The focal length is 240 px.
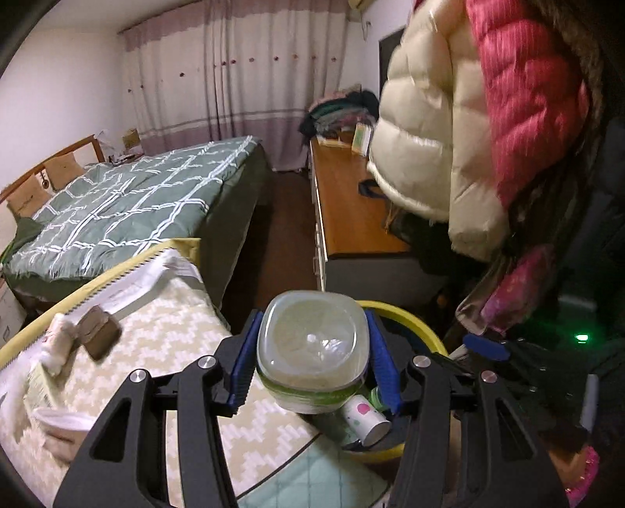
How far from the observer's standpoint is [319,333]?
10.2cm

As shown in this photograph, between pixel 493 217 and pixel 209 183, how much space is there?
115.3 cm

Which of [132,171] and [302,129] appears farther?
[302,129]

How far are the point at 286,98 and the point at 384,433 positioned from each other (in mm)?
2967

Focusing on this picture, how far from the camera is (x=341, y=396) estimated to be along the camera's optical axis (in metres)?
0.087

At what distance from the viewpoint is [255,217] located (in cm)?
201.5

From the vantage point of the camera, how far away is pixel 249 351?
0.089 meters

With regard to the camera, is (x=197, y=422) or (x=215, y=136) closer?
(x=197, y=422)

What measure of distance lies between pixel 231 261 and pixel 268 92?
2251mm

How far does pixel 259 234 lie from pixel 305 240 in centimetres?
36.8

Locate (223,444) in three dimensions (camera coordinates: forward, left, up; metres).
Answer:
(0.160, 0.080, -0.171)

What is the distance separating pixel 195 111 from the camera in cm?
231.3

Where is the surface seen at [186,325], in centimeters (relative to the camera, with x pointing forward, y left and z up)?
(26.5, 15.6, -8.5)

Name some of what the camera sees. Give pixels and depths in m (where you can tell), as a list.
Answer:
- patterned cloth (188, 336): 0.253 m
- brown box (97, 332)
- plastic bottle (313, 351): 0.095 m

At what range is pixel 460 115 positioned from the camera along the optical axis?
23.8 cm

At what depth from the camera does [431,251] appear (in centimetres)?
45.4

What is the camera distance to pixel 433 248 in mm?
446

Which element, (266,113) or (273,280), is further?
(266,113)
